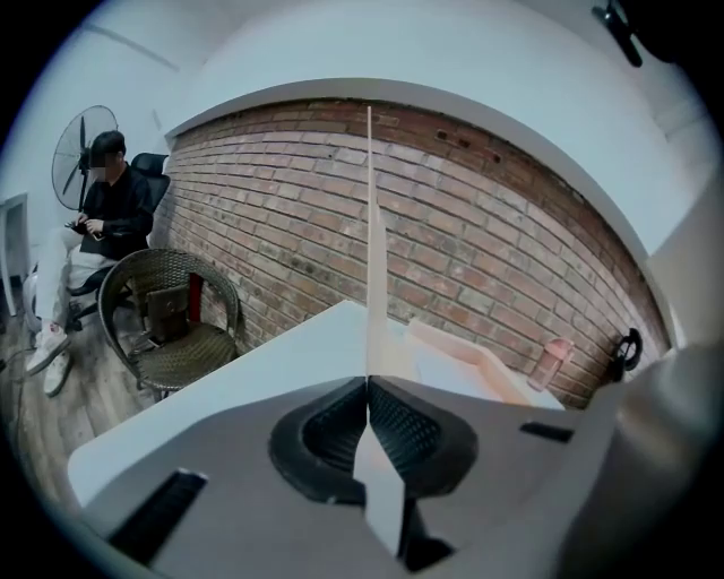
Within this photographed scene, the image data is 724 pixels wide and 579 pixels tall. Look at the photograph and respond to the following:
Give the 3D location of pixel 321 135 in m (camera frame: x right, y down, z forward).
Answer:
(-0.157, -0.579, 0.496)

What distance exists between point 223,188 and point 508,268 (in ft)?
4.063

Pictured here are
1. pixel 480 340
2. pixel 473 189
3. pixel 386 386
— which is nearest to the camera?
pixel 386 386

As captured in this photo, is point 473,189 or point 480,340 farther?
point 480,340

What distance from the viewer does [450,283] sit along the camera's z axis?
0.475 m

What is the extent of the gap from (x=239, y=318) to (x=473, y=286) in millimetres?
941

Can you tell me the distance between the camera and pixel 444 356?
37.3 centimetres

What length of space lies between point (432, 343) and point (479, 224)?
0.373 metres

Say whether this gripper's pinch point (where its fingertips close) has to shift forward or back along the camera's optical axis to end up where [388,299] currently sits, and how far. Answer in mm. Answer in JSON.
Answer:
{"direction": "forward", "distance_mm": 411}

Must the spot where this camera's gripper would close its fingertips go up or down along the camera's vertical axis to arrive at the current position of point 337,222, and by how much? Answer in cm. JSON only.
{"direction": "up", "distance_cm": 27.3}

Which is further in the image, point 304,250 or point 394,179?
point 304,250

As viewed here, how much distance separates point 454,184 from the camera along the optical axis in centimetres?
43.3

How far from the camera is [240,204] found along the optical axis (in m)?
0.609

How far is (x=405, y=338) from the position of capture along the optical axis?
1.329ft

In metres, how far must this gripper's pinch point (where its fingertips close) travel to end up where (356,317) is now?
0.345

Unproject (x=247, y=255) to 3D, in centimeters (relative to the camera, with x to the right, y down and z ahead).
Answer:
(-49.0, -14.6, 62.5)

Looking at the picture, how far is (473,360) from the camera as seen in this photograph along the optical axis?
360 millimetres

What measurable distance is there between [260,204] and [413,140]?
612mm

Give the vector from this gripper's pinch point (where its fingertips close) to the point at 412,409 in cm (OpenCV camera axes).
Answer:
(1.4, 0.0, -4.5)

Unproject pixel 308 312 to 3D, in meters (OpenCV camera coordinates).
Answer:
(-0.199, 0.083, 0.589)

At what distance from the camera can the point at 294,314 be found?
0.603 meters

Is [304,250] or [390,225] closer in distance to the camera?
[390,225]

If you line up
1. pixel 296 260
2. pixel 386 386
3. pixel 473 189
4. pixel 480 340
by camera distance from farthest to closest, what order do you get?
1. pixel 296 260
2. pixel 480 340
3. pixel 473 189
4. pixel 386 386

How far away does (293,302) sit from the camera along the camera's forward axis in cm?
59.7

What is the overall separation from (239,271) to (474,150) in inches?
39.51

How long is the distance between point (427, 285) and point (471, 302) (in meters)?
0.148

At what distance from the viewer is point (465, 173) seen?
41.9 centimetres
